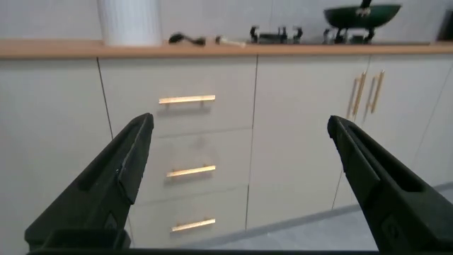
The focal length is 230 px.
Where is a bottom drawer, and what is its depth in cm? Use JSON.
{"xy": [172, 223], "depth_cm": 72.9}
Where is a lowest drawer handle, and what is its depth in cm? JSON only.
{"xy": [209, 222], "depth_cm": 76.2}
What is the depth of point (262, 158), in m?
0.714
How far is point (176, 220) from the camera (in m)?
0.729
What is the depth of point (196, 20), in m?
0.946
